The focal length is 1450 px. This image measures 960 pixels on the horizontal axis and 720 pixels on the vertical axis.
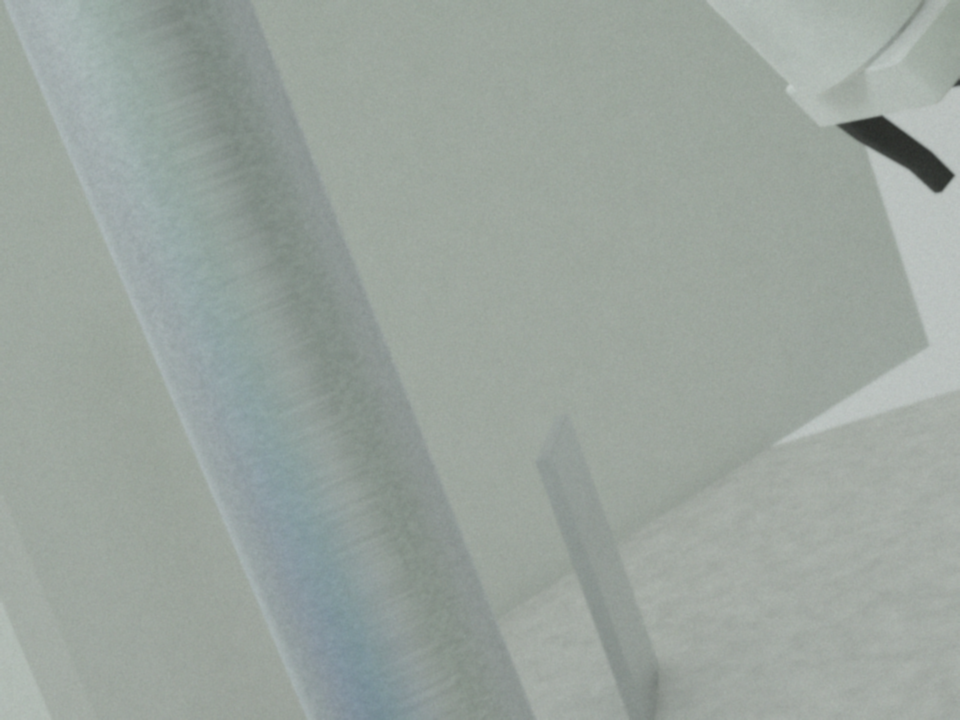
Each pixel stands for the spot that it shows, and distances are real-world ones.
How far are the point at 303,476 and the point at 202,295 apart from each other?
3.8cm

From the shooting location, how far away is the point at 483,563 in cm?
392.4

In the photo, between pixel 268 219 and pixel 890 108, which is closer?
pixel 268 219

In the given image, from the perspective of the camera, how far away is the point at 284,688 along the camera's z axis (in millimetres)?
3531

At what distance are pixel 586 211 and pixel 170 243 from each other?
4053 mm

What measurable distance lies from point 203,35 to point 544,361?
12.698 feet

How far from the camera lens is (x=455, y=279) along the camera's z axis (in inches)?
156.18

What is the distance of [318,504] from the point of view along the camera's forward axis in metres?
0.270

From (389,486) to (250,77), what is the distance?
8.0 cm

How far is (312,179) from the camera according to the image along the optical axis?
0.276 meters

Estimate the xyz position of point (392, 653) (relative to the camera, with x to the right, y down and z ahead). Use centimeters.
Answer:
(-1.7, 5.6, 27.6)

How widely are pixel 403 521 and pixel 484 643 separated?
0.031m

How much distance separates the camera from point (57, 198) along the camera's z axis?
3.318 metres

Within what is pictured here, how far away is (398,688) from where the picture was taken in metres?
0.277

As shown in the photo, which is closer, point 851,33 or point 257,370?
point 257,370

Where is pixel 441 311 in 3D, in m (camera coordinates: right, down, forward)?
(-0.104, -0.131, 3.928)

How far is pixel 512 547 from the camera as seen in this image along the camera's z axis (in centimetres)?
398.8

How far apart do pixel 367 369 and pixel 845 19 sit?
39.3cm

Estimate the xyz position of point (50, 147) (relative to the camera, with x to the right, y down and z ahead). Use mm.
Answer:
(-982, -486, 3320)

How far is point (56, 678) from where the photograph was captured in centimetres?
213.9
